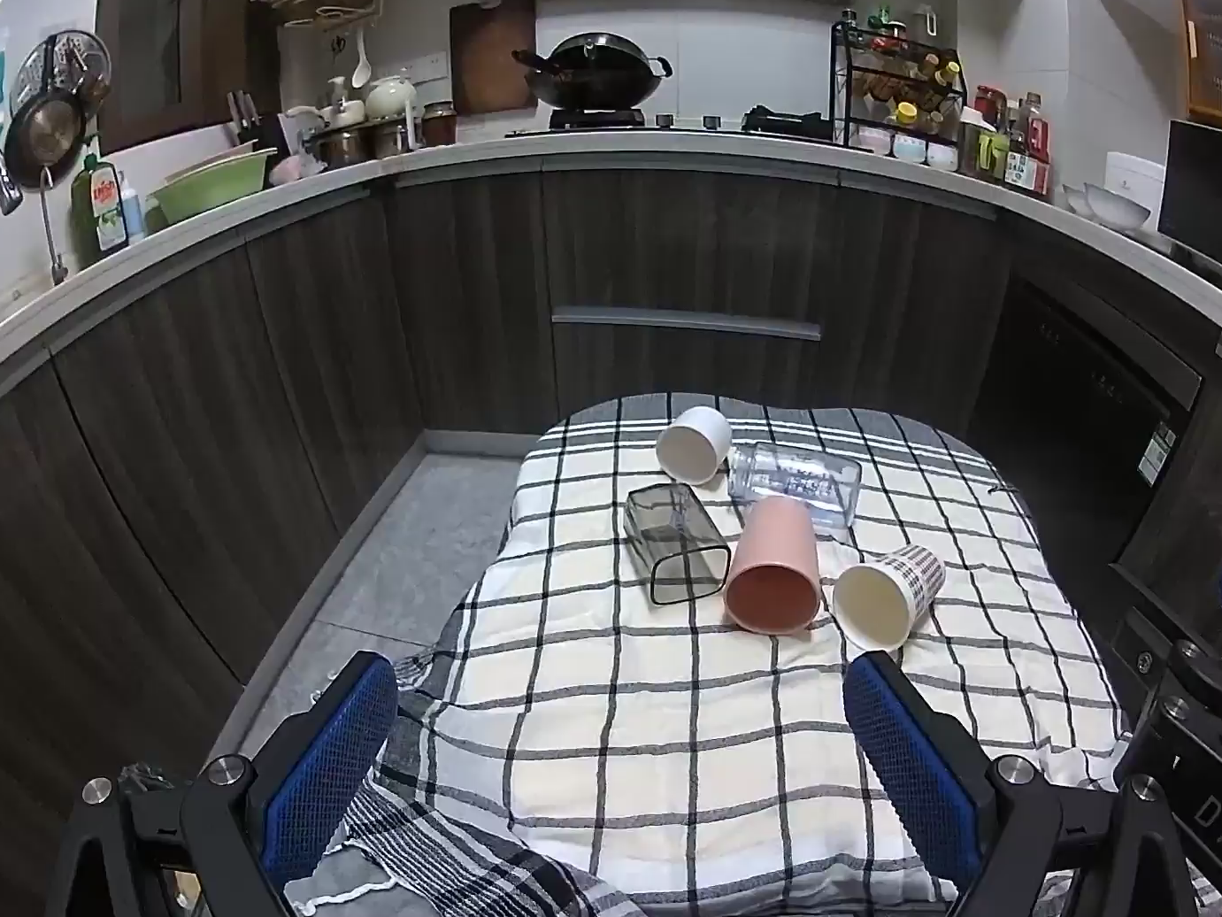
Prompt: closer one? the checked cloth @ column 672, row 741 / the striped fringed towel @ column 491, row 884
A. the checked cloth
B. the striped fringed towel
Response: B. the striped fringed towel

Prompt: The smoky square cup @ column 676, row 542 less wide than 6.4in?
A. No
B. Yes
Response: B. Yes

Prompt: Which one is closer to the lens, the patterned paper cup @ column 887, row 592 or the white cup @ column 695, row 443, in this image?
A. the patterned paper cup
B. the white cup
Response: A. the patterned paper cup

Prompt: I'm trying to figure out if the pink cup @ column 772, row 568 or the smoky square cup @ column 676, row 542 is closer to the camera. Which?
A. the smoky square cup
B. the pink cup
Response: B. the pink cup

